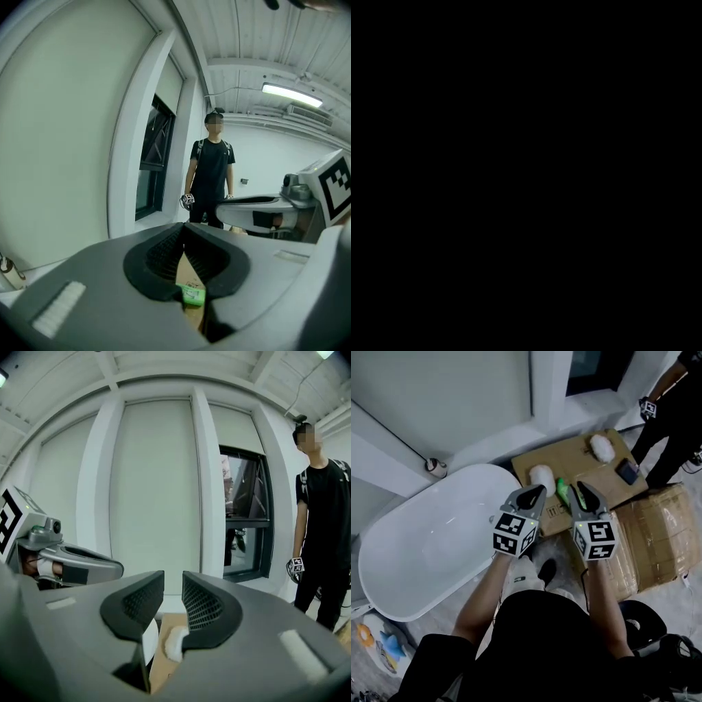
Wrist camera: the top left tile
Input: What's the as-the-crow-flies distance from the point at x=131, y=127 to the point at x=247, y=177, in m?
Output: 2.670 meters
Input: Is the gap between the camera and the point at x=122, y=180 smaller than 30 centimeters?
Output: no
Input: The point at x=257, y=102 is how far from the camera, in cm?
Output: 162.8 centimeters
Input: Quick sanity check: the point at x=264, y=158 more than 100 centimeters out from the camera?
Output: yes
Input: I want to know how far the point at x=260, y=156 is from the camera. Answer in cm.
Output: 210.5 centimeters
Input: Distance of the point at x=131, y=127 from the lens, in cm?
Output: 60.0 centimeters
